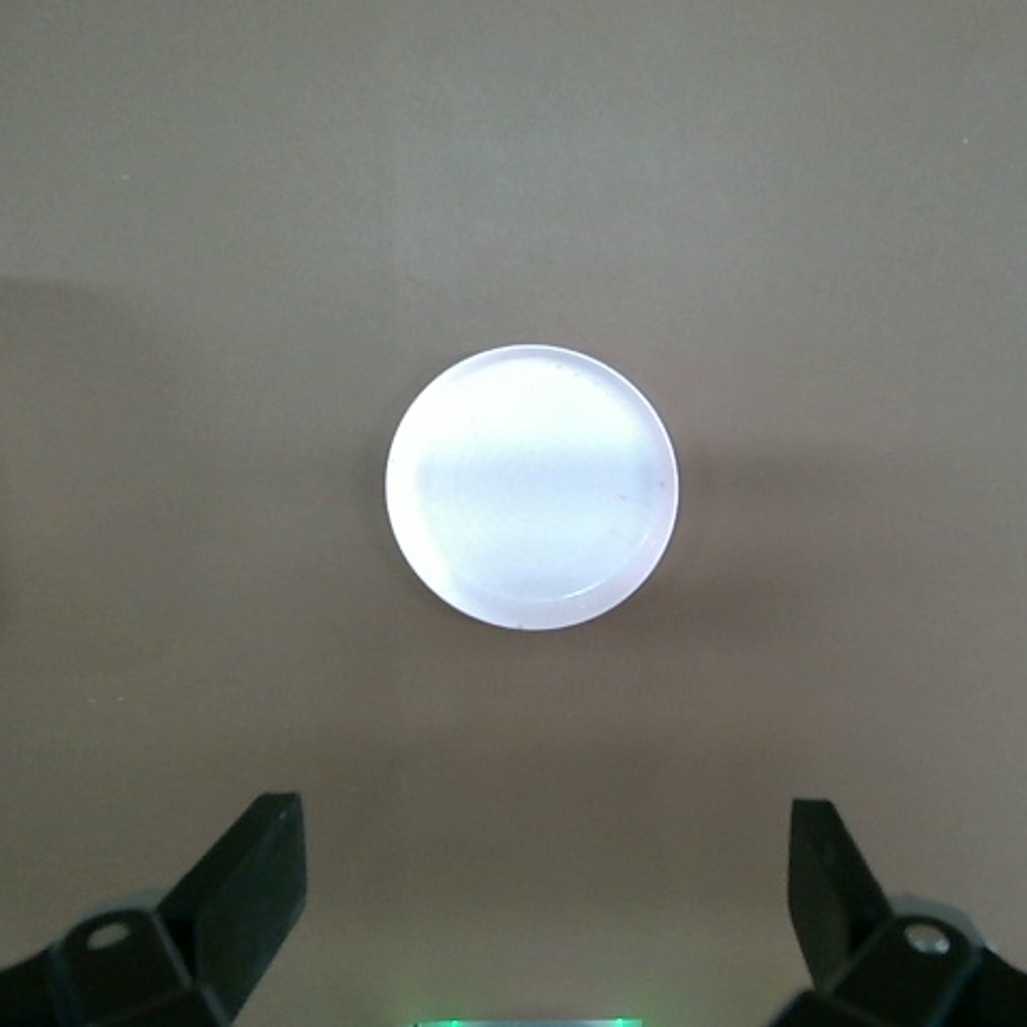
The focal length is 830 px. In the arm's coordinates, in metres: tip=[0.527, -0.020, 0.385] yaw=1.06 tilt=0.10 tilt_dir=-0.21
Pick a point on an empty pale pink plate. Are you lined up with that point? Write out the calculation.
Empty pale pink plate: pixel (531, 488)
Where the gripper would land: (569, 484)
Gap right in the picture ≈ -0.024 m
Gap up in the picture ≈ -0.003 m
Picture right, in the arm's axes = (cos(yaw), sin(yaw)) = (cos(1.06), sin(1.06)) = (0.489, 0.872)
Picture up, in the arm's axes = (-sin(yaw), cos(yaw)) = (-0.872, 0.489)
Move = gap right * picture right + gap up * picture up = -0.024 * (0.489, 0.872) + (-0.003) * (-0.872, 0.489) = (-0.009, -0.022) m
Target = tip + move = (0.527, -0.020) + (-0.009, -0.022) = (0.518, -0.042) m
Length of the move = sqrt((-0.009)^2 + (-0.022)^2) = 0.024 m
Lined up (within 0.02 m)? 0.024 >= 0.02, so no
